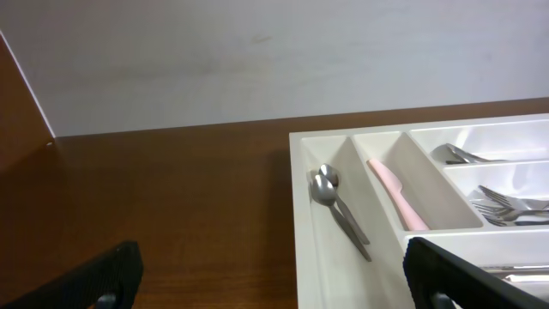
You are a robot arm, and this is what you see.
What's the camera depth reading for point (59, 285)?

~2.5 inches

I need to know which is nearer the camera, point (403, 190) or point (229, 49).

Point (403, 190)

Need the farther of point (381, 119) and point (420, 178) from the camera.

Point (381, 119)

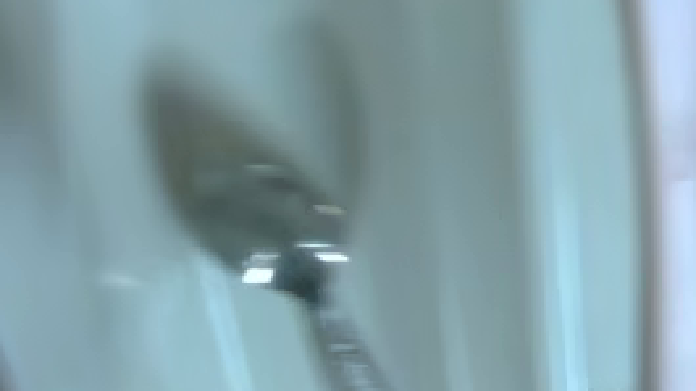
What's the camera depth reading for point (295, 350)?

~7.9 inches

